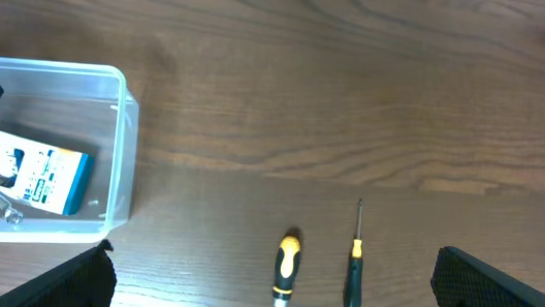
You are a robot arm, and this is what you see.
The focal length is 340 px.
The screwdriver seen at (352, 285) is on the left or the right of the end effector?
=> Right.
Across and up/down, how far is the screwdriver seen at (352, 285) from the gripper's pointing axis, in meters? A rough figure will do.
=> Right 0.10m / down 0.26m.
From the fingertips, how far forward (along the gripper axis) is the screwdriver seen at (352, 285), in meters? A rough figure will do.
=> 0.25m.
